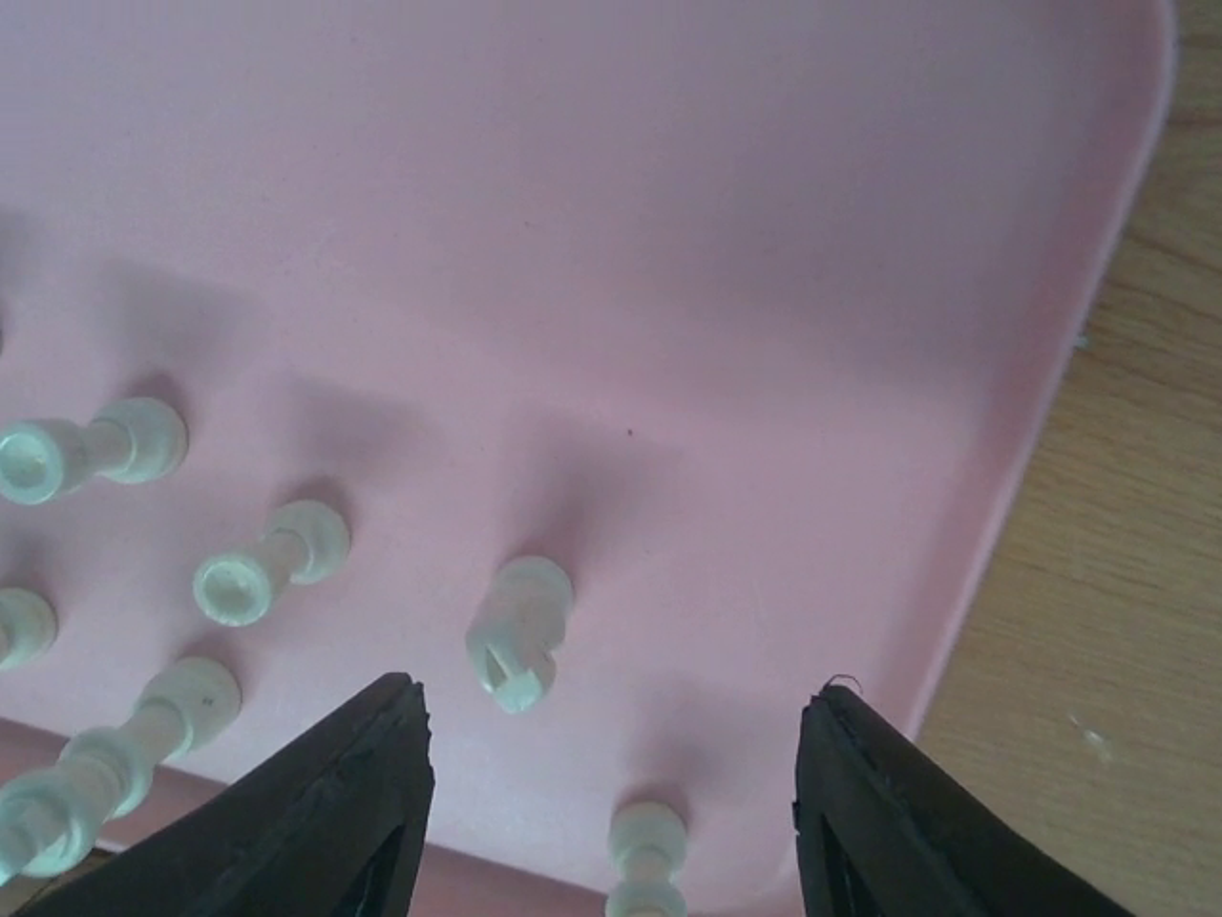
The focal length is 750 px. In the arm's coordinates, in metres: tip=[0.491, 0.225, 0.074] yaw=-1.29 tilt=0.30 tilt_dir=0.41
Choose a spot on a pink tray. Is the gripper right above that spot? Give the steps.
Pink tray: pixel (694, 300)
Going straight down, the gripper lands at: (633, 584)
Offset right in the image ~ 0.011 m
Offset up in the image ~ 0.056 m
Image right, in the arm's axes = (cos(yaw), sin(yaw)) = (cos(-1.29), sin(-1.29)) = (0.277, -0.961)
Image up, in the arm's axes = (-sin(yaw), cos(yaw)) = (0.961, 0.277)
Move = offset right * image right + offset up * image up = 0.011 * (0.277, -0.961) + 0.056 * (0.961, 0.277) = (0.057, 0.005) m
New position = tip + move = (0.491, 0.225) + (0.057, 0.005) = (0.548, 0.230) m
Distance to move = sqrt(0.057**2 + 0.005**2) = 0.057 m
Lined up (within 0.02 m)? 0.057 >= 0.02, so no
